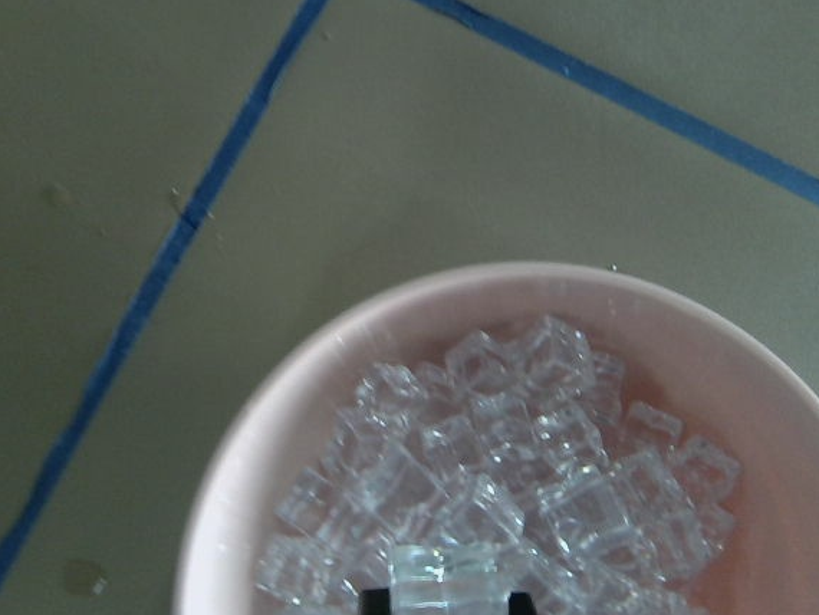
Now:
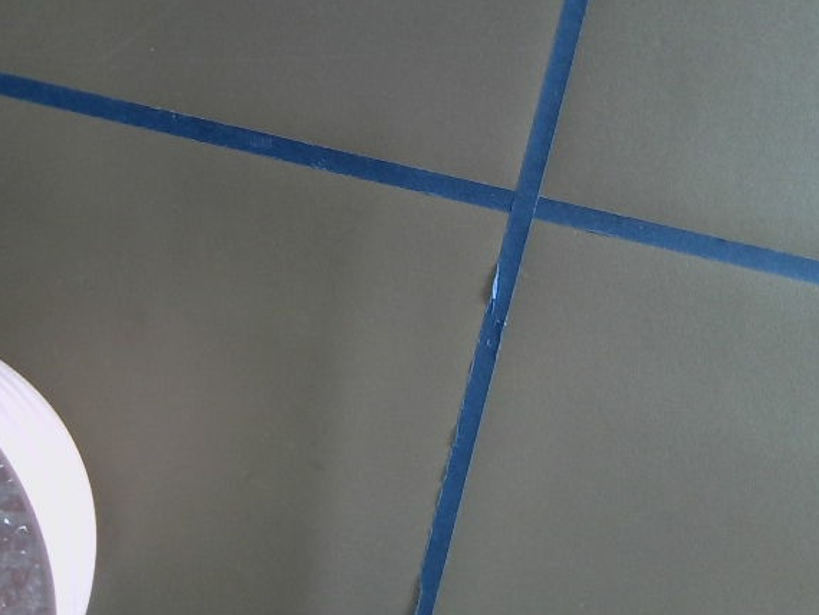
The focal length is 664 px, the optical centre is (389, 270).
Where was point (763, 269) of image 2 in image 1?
out of view
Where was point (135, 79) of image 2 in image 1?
[813, 151]
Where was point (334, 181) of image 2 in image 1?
out of view
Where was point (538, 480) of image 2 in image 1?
out of view
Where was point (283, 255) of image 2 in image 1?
out of view
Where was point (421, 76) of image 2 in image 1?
out of view
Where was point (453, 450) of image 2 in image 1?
out of view
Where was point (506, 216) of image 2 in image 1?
out of view
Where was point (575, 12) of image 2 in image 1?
out of view
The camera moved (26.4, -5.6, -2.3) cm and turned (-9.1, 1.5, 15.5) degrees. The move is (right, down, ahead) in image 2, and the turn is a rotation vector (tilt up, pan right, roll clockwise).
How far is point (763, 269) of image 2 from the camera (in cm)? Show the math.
In image 1: out of view, so can't triangulate
Estimated depth ≈ 29.9 cm
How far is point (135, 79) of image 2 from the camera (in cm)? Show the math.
In image 1: (813, 151)
Lens distortion: small
With the camera's turn undone = (813, 151) rotated by (9.1, -1.5, -15.5) degrees = (749, -71)
Disparity in x = 749 − 135 = 614 px
Pixels from centre = 749 − 389 = 360 px
Depth = (focal length × move right − pixels from centre × move ahead) ÷ disparity = (664 × 26.4 − 360 × (-2.3)) ÷ 614 = (17529.6 − (-828)) ÷ 614 = 18357.6 ÷ 614 = 29.9 cm
